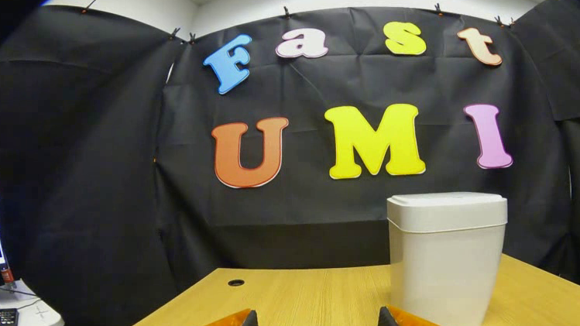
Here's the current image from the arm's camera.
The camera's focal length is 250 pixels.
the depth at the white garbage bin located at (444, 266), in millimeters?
Around 263 mm

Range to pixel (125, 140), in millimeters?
Around 828 mm

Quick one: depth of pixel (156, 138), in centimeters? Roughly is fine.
Around 96 cm

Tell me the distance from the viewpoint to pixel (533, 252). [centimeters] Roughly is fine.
Around 54 cm

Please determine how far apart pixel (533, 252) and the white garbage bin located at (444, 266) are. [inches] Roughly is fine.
Around 31 in

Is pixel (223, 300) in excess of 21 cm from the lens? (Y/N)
Y

